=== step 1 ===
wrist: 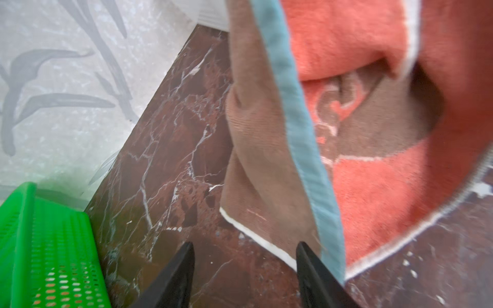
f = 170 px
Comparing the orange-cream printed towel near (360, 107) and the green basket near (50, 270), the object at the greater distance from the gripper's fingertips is the green basket.
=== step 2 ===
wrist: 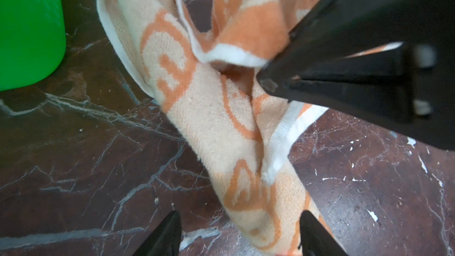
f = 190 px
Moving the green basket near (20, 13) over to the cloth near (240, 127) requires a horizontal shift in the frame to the right.
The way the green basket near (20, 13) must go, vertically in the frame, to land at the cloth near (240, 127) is down.
